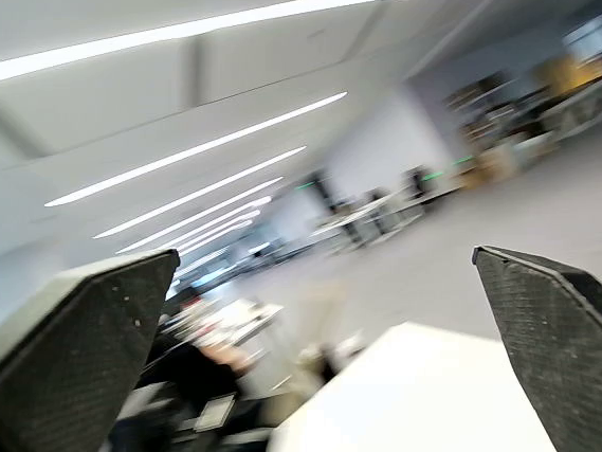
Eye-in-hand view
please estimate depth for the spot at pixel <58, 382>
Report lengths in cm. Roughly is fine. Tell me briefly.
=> The camera sees the spot at pixel <58, 382> at a depth of 6 cm.
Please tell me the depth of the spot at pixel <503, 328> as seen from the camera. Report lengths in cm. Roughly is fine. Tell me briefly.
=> Along the camera's viewing axis, the spot at pixel <503, 328> is 8 cm out.
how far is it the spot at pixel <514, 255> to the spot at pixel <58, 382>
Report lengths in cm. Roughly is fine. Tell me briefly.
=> distance from the spot at pixel <514, 255> to the spot at pixel <58, 382> is roughly 10 cm
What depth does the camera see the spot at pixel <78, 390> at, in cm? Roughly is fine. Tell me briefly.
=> The z-distance from the camera to the spot at pixel <78, 390> is 6 cm.
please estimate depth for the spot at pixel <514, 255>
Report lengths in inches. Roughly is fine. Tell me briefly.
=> The distance between the lens and the spot at pixel <514, 255> is 3 in.
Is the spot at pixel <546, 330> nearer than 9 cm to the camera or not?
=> Yes
